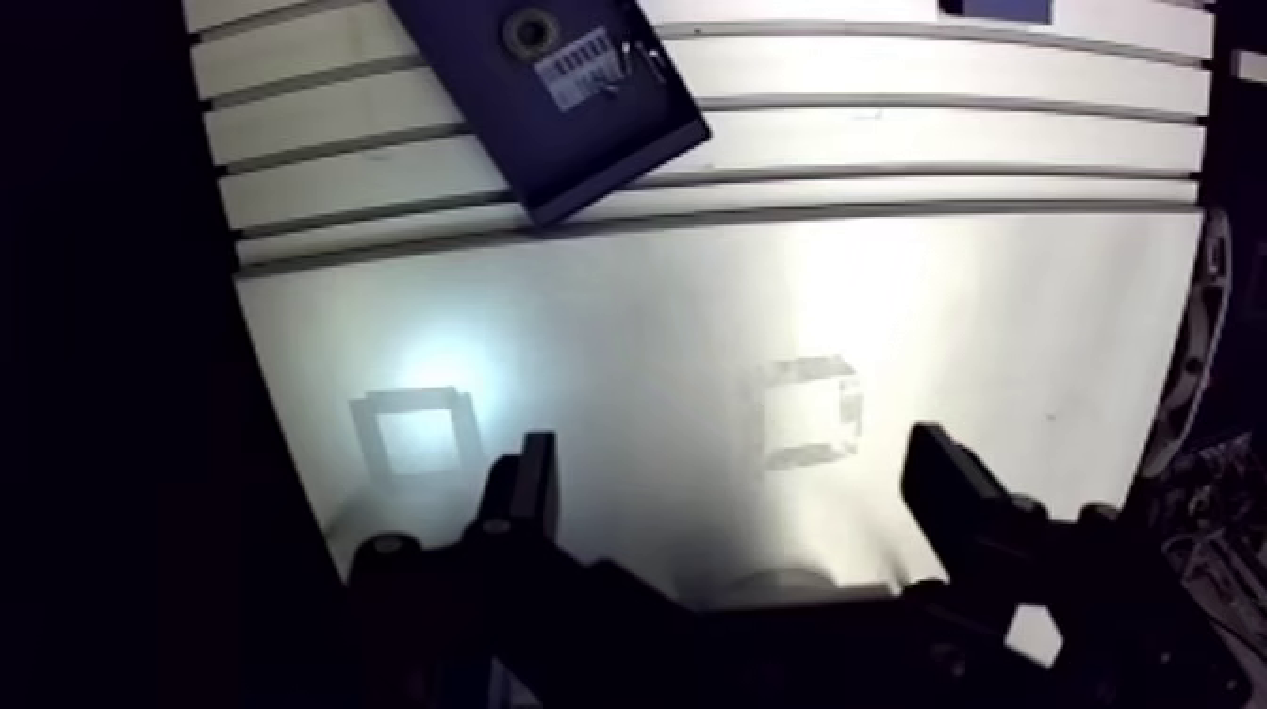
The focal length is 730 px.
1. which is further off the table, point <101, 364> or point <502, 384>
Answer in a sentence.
It's point <101, 364>.
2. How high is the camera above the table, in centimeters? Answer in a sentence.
It's 46.9 cm up.
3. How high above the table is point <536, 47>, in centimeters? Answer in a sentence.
It's 1.7 cm up.
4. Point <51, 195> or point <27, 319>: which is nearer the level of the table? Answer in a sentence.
Point <51, 195> is lower.
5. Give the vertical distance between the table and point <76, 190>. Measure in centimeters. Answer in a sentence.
Its height is 15.0 cm.
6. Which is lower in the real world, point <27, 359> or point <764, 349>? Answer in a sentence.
It's point <764, 349>.
